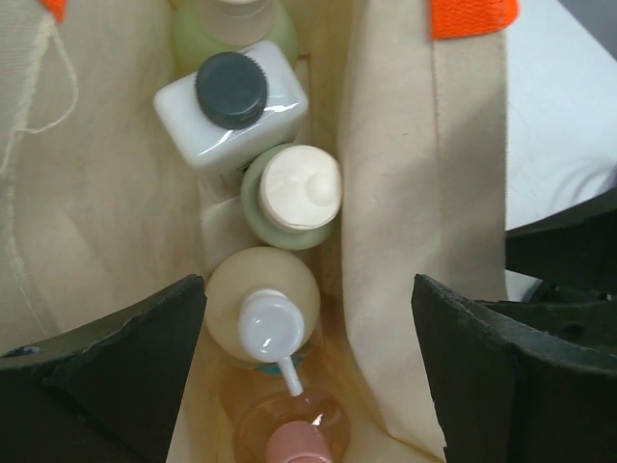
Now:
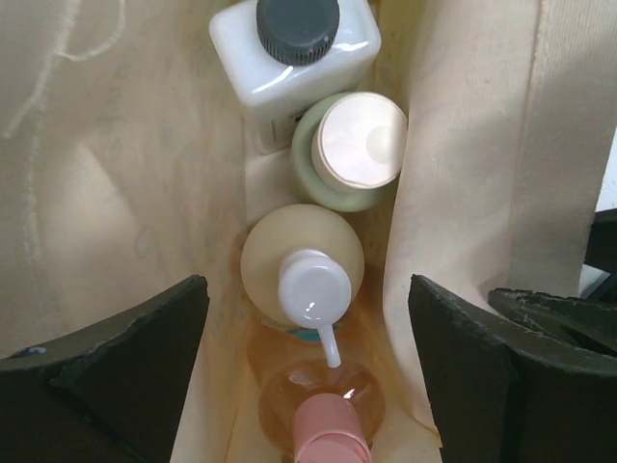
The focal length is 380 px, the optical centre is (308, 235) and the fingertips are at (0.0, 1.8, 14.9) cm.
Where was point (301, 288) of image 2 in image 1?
[258, 327]
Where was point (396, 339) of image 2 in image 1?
[363, 361]
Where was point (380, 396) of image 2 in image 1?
[347, 419]
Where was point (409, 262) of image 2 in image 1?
[365, 291]
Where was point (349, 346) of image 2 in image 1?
[314, 375]
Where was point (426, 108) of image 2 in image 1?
[359, 158]
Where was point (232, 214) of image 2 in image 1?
[193, 262]
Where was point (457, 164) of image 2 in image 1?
[393, 202]
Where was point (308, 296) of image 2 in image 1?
[265, 333]
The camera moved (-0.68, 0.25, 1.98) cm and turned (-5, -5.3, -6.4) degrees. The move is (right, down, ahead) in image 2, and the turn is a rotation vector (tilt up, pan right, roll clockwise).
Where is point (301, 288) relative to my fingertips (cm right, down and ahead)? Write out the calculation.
In image 1: (258, 327)
Lens distortion: small
With the camera's turn undone = (258, 327) rotated by (5, 5.3, 6.4) degrees = (286, 288)
Shift in x = 286 - 301 = -15 px
Pixels from centre = 286 - 308 = -22 px
Depth = (focal length * move right - pixels from centre * move ahead) / shift = (380 * (-0.68) - (-22) * 1.98) / (-15) = (-258.4 - (-43.56)) / (-15) = -214.84 / (-15) = 14.3 cm
Right of the camera = (x - centre x) * depth / focal length = (301 - 308) * 14.3 / 380 = -0.3 cm
Down from the camera = (y - centre y) * depth / focal length = (288 - 235) * 14.3 / 380 = 2.0 cm
From the fingertips = (right, down, depth) - fingertips = (-0.3, 2.0, 14.3) - (0.0, 1.8, 14.9) = (-0.3, 0.2, -0.6) cm
If I closed now, would that point be between the fingertips? yes
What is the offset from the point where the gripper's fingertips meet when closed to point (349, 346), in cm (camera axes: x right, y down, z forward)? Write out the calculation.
In image 1: (314, 375)
Lens distortion: small
With the camera's turn undone = (314, 375) rotated by (5, 5.3, 6.4) degrees = (335, 341)
Shift in x = 335 - 349 = -14 px
Pixels from centre = 335 - 308 = 27 px
Depth = (focal length * move right - pixels from centre * move ahead) / shift = (380 * (-0.68) - 27 * 1.98) / (-14) = (-258.4 - 53.46) / (-14) = -311.86 / (-14) = 22.3 cm
Right of the camera = (x - centre x) * depth / focal length = (349 - 308) * 22.3 / 380 = 2.4 cm
Down from the camera = (y - centre y) * depth / focal length = (346 - 235) * 22.3 / 380 = 6.5 cm
From the fingertips = (right, down, depth) - fingertips = (2.4, 6.5, 22.3) - (0.0, 1.8, 14.9) = (2.4, 4.7, 7.4) cm
If I closed now, would that point be between the fingertips? no
